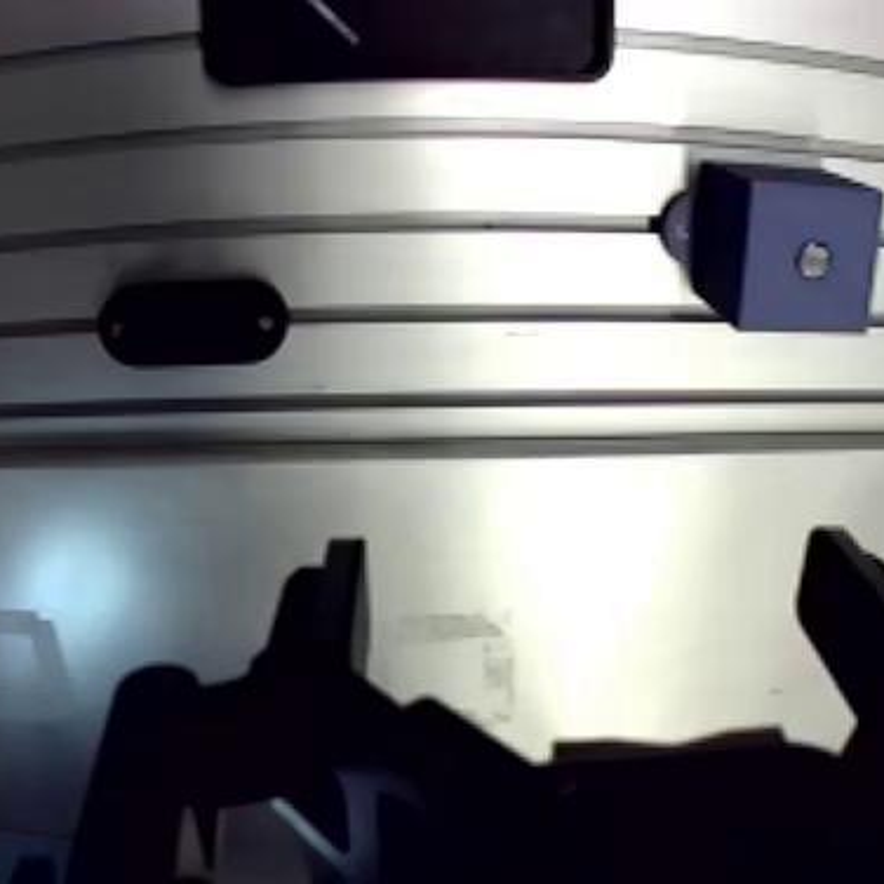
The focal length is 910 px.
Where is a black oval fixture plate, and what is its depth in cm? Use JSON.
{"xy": [212, 320], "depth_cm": 46.2}
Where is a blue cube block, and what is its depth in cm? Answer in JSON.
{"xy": [784, 229], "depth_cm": 39.6}
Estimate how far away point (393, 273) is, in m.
0.469
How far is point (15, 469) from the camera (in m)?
0.492
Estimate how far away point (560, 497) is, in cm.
51.9
